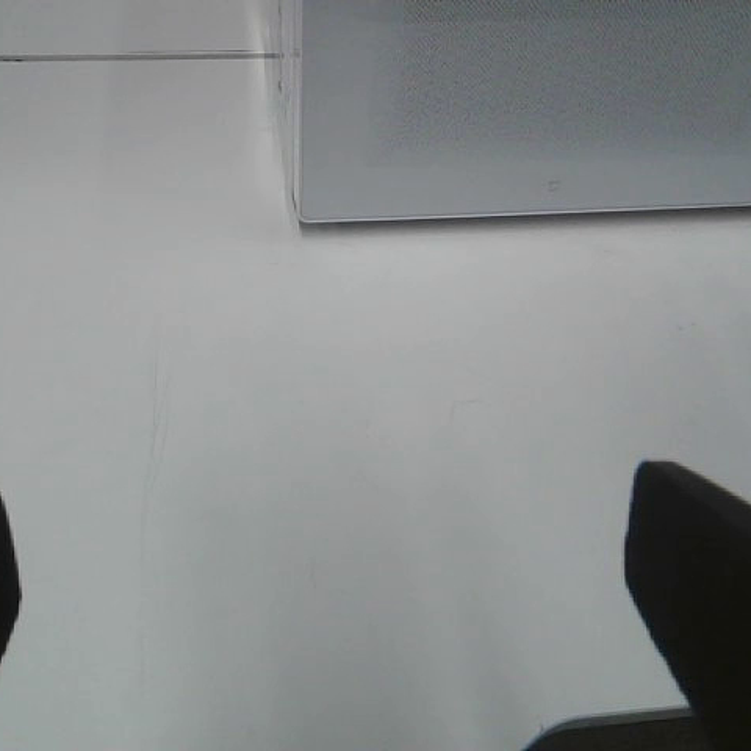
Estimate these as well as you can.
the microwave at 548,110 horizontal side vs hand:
Right.
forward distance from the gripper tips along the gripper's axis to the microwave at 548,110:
41.9 cm.
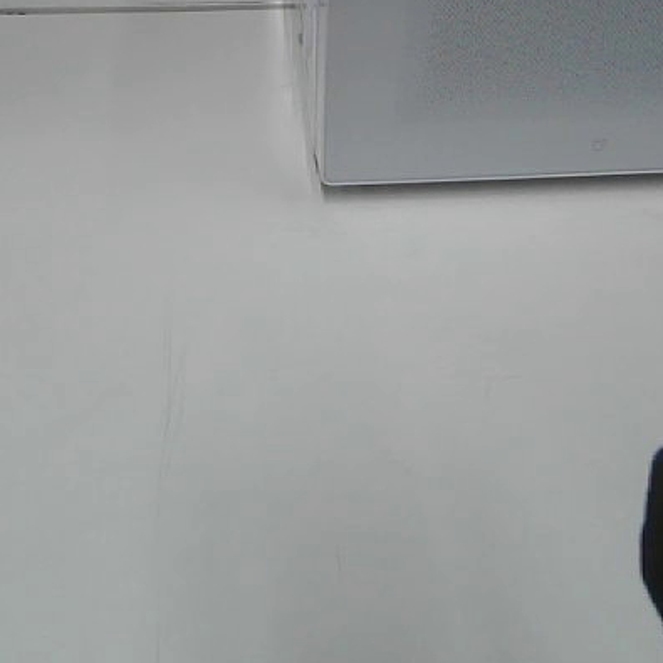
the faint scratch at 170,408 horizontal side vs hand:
Left.
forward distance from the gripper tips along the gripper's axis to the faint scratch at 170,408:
30.5 cm.
